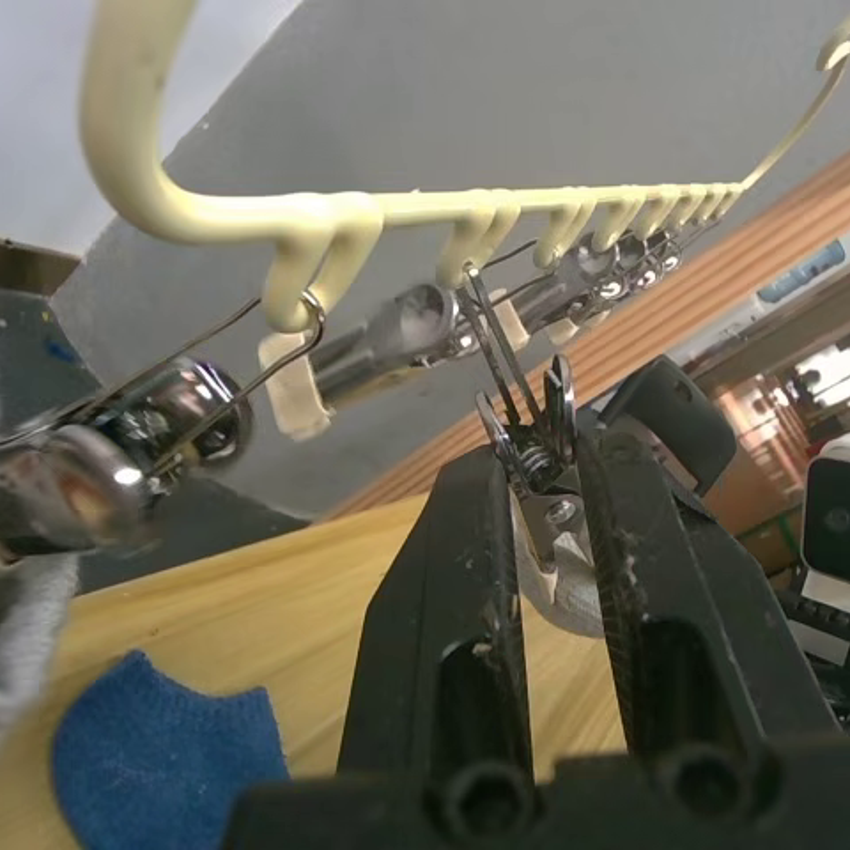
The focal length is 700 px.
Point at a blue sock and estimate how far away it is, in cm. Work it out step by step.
Location: (156, 757)
Endpoints: (52, 749), (280, 749)
Size in the image = 280 − 52 = 228 px
Real size ≈ 9.5 cm
Depth = focal length × real size ÷ size in the image = 700 × 9.5 ÷ 228 = 29.2 cm
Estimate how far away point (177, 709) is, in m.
0.291
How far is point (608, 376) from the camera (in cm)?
52.3
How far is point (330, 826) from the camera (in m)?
0.053
